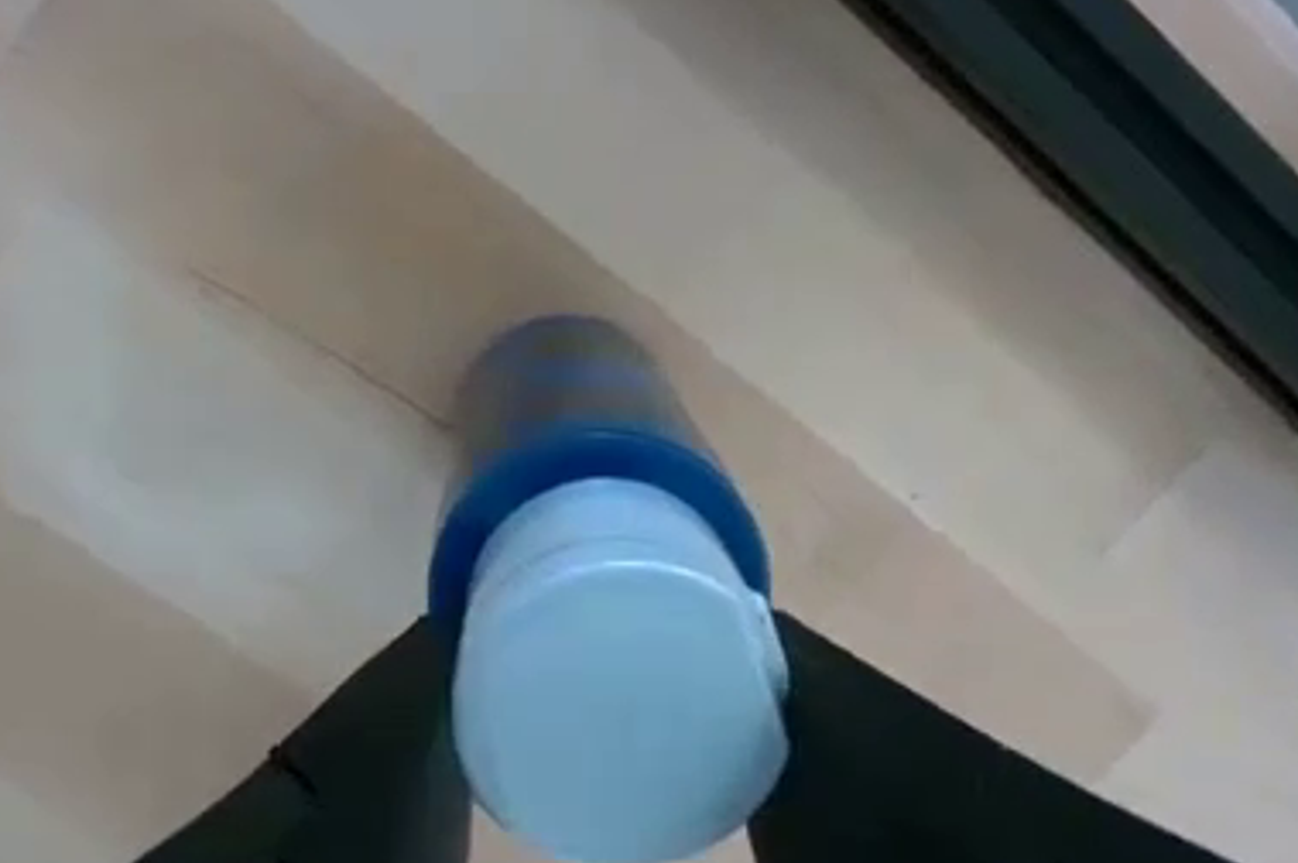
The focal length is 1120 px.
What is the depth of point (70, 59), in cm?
16.0
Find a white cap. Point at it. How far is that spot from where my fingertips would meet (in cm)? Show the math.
Where the fingertips would meet: at (630, 669), depth ≈ 10.9 cm
White cap: at (621, 662), depth ≈ 8.5 cm
Ahead = object depth - fingertip depth = 8.5 - 10.9 = -2.4 cm
Right of the fingertips ≈ -0.3 cm
Down from the fingertips ≈ -0.5 cm
Straight-line distance = √(ahead² + right² + down²) = √((-2.4)² + (-0.3)² + (-0.5)²) = 2.5 cm
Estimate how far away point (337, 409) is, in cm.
17.8
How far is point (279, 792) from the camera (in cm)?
6.9
